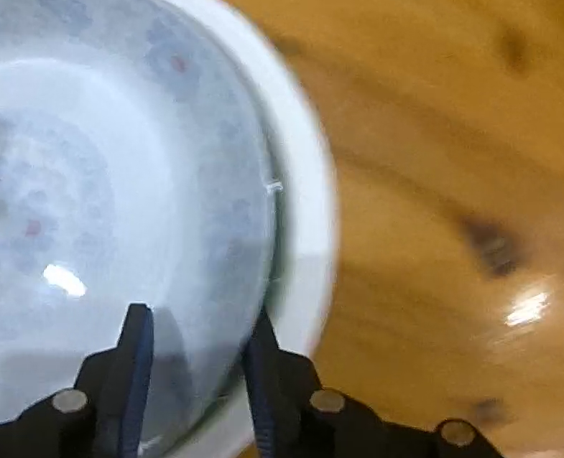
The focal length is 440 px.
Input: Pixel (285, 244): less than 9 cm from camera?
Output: No.
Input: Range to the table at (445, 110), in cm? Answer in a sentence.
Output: The table at (445, 110) sits 18.6 cm from the camera.
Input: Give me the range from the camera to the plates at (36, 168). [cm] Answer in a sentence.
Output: The distance between the lens and the plates at (36, 168) is 13.2 cm.
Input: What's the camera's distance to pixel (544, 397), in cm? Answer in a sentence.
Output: In this image, the depth of pixel (544, 397) is roughly 17.6 cm.
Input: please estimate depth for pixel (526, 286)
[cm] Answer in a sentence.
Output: Pixel (526, 286) has a depth from the camera of 18.1 cm.
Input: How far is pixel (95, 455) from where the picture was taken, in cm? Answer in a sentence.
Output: Along the camera's viewing axis, pixel (95, 455) is 6.3 cm out.
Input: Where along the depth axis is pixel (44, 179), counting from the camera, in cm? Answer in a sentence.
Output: Looking through the camera, pixel (44, 179) is about 13.2 cm away.
